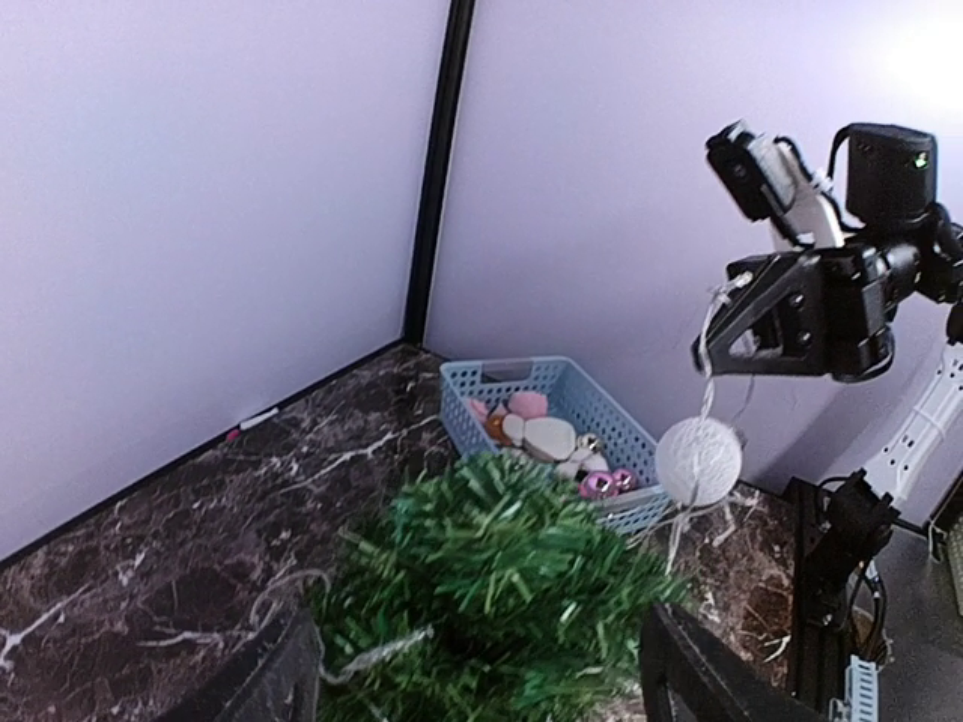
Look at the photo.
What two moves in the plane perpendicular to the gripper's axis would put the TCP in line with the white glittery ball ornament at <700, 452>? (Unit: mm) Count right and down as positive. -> 118, 57
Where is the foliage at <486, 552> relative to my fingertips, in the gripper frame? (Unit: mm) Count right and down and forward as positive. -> 3, 44, 68
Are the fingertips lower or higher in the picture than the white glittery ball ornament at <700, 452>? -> lower
